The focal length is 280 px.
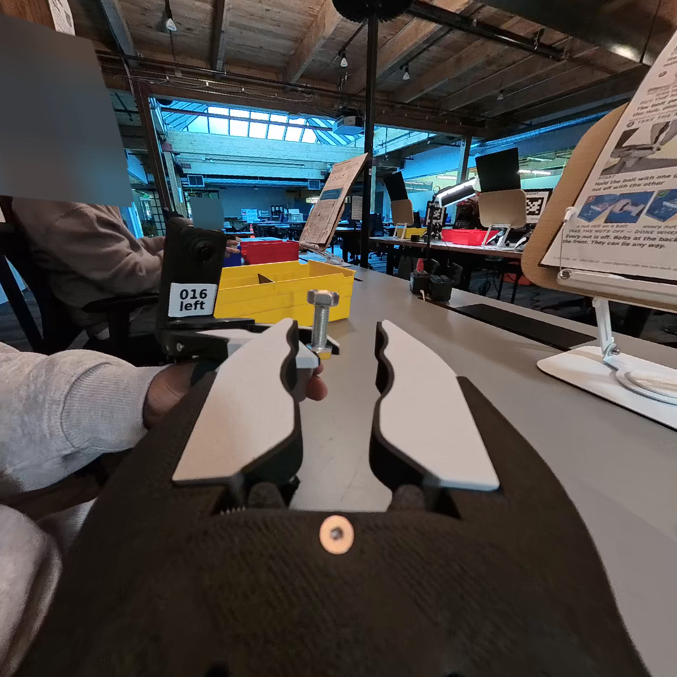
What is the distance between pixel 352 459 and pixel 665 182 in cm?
42.9

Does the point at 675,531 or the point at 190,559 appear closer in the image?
the point at 190,559

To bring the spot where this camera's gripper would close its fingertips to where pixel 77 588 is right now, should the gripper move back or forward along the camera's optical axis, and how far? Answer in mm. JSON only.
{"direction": "back", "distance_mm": 99}

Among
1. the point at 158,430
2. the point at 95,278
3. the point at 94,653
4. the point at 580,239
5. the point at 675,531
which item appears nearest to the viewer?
the point at 94,653

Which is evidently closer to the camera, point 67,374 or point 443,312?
point 67,374

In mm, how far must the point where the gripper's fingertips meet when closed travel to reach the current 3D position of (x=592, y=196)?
406

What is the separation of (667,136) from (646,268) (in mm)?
150

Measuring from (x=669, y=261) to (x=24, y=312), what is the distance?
111.6 centimetres

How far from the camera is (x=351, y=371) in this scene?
414 millimetres

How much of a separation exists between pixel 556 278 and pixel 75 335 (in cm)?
136.4

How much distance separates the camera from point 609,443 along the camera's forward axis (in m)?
0.280

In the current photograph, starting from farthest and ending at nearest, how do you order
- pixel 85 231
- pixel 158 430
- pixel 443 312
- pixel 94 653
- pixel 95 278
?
1. pixel 95 278
2. pixel 85 231
3. pixel 443 312
4. pixel 158 430
5. pixel 94 653

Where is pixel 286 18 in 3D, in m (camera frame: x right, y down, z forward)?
(-0.700, -4.339, 3.851)

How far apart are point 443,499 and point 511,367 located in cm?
42.5

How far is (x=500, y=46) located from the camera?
422.0 centimetres

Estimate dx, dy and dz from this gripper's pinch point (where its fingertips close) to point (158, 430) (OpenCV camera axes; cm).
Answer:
(-4.6, 3.1, -7.2)

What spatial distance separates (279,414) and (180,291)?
0.205m

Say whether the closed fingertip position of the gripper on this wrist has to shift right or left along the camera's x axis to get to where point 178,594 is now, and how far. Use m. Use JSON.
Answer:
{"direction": "left", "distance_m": 0.024}

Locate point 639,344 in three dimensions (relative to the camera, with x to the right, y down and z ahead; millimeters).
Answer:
(521, 10, 492)

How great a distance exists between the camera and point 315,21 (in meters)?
3.874

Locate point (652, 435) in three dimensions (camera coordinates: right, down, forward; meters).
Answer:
(0.319, 0.098, 0.288)

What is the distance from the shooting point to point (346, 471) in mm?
251

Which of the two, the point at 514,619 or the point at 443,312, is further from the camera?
the point at 443,312

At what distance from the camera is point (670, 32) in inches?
116.79

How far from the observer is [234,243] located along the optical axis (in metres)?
1.123

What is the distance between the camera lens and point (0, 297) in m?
3.271

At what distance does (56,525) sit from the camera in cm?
26.5
